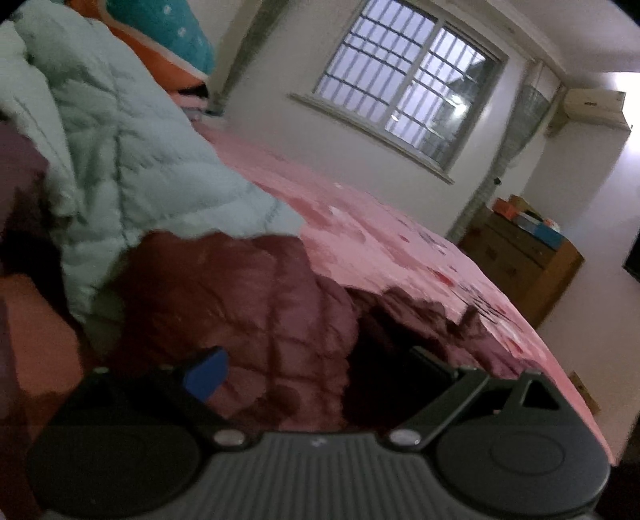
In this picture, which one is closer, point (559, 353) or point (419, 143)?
point (559, 353)

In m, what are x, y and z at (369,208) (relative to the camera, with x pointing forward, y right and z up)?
(1.077, 0.189, 0.273)

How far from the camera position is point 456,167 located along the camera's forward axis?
2.13m

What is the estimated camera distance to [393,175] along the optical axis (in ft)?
7.26

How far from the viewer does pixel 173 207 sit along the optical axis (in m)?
0.24

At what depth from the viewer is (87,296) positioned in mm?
188

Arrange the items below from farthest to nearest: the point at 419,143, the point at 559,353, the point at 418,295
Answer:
the point at 419,143 > the point at 559,353 > the point at 418,295

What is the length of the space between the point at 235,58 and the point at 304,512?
2.54m

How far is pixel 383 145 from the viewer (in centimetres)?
211.8

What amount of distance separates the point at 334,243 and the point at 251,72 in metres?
2.13

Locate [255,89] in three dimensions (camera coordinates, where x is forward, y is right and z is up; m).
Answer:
(1.957, -0.492, 1.505)

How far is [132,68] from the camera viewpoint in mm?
157

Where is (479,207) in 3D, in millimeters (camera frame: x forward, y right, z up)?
(2170, 1332, 617)

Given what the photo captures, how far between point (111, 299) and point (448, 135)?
104.61 inches

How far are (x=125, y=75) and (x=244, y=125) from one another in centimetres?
224.6

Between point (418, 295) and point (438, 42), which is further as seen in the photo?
point (438, 42)

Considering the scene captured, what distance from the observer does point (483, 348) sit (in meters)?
0.38

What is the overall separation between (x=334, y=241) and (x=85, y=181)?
1.467 ft

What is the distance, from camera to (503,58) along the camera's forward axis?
165.1 centimetres

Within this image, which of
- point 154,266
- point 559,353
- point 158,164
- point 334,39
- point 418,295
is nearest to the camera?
point 154,266

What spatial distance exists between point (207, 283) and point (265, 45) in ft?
8.17

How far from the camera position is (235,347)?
156 mm

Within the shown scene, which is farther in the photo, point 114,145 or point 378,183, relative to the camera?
point 378,183
